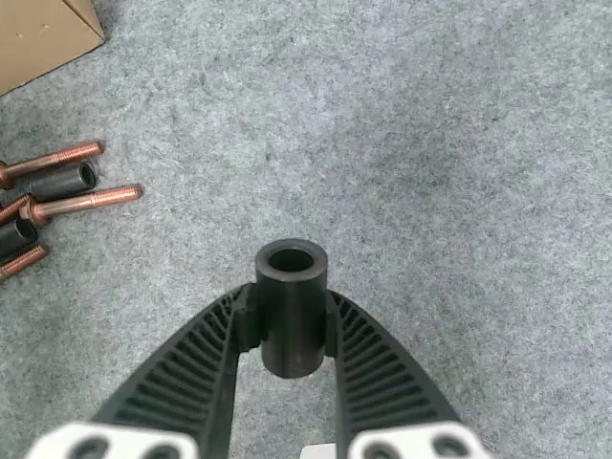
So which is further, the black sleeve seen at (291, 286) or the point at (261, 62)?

The point at (261, 62)

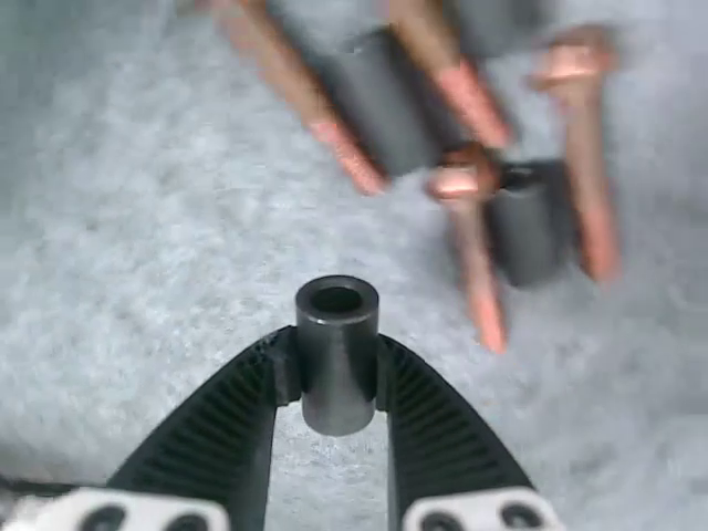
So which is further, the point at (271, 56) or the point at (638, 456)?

The point at (638, 456)

